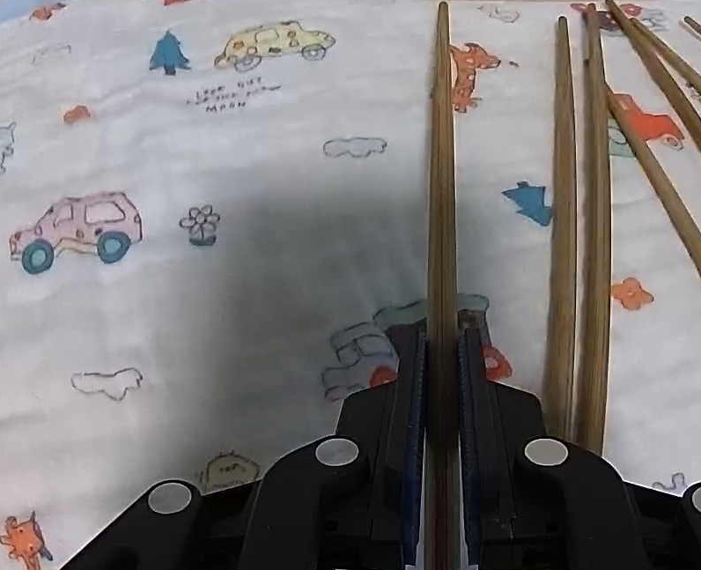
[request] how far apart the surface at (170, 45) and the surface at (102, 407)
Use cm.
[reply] 15.2
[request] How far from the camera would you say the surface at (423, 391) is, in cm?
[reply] 10.7
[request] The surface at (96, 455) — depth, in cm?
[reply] 13.5
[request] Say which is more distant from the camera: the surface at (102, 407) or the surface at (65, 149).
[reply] surface at (65, 149)
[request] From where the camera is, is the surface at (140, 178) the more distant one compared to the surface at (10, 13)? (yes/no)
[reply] no
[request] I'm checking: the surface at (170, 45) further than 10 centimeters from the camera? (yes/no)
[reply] yes
